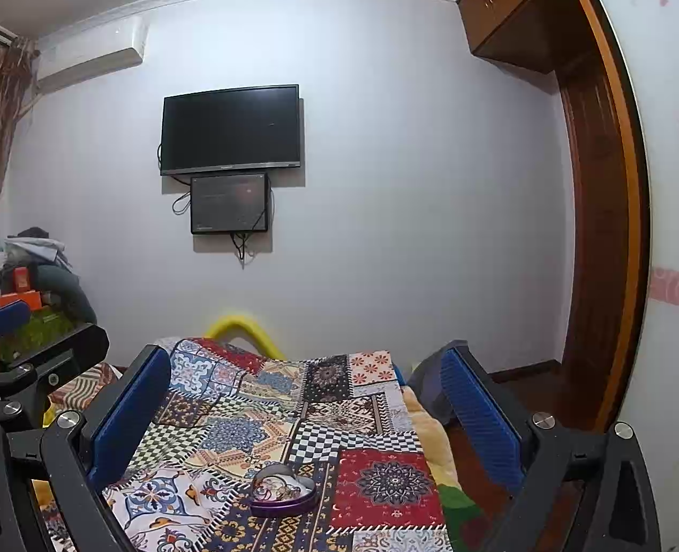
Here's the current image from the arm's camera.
Question: Report the depth value at the surface at [66, 48].
1: 1182 mm
2: 690 mm
Answer: 1

Question: Tell which is farther away: the surface at [212, 511] or the surface at [379, 349].
1: the surface at [212, 511]
2: the surface at [379, 349]
Answer: 2

Question: Give an estimate of the distance between the surface at [252, 34] and the surface at [198, 512].
1: 2055 mm
2: 1330 mm
Answer: 1

Question: I want the one farther from the camera, the surface at [24, 266] or the surface at [151, 88].
1: the surface at [24, 266]
2: the surface at [151, 88]
Answer: 2

Question: What depth does the camera see the surface at [198, 512] at?
1: 805 mm
2: 532 mm
3: 351 mm
Answer: 3

Question: Camera-to-surface at [252, 34] range?
1: 682 mm
2: 1459 mm
Answer: 2

Question: how far is it the surface at [151, 88] to the surface at [212, 511]
1: 1393 mm
2: 2815 mm
3: 4002 mm
4: 1980 mm
Answer: 4

